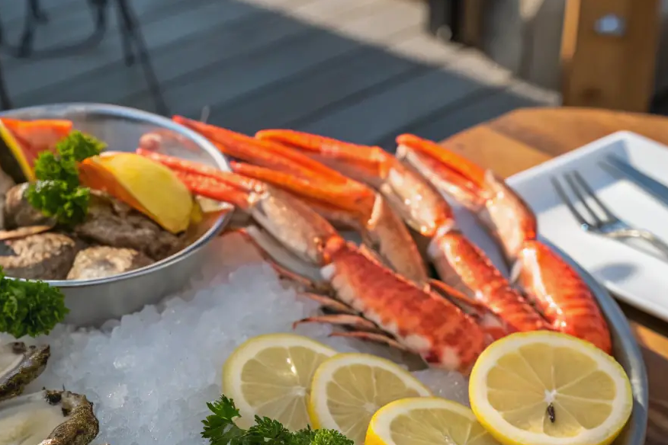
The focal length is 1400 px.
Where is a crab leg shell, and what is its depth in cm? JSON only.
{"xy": [259, 206], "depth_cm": 71.4}
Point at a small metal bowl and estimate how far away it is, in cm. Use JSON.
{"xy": [115, 137], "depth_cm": 77.4}
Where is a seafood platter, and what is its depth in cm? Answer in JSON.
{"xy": [195, 410], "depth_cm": 61.8}
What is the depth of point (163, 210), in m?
0.705
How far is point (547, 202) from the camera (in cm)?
80.1
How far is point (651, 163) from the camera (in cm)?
81.9
